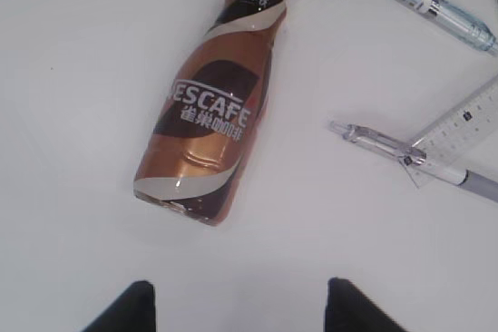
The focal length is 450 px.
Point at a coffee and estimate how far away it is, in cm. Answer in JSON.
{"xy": [209, 128], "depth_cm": 23.6}
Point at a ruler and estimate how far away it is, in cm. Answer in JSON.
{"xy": [477, 105], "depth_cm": 29.7}
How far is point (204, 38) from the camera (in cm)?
25.7
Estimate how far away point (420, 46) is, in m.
0.306
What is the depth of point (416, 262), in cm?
30.5
